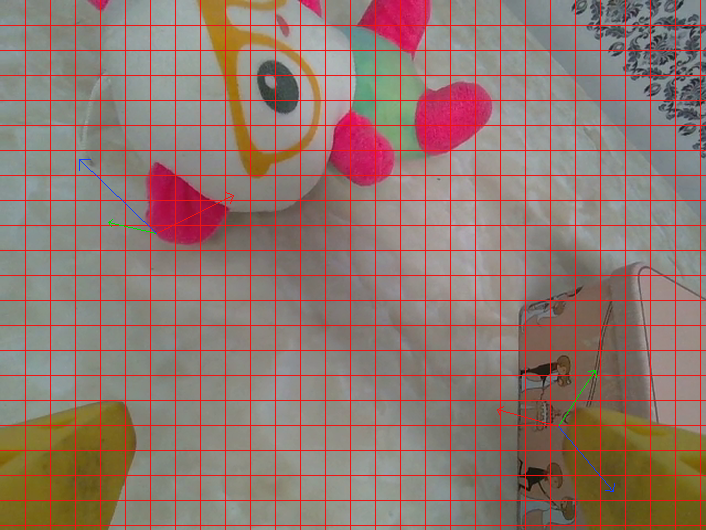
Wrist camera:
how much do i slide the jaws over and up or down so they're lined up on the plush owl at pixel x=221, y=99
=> left by 5.1 cm, up by 5.7 cm
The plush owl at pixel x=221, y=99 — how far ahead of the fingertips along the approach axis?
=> about 11.2 cm
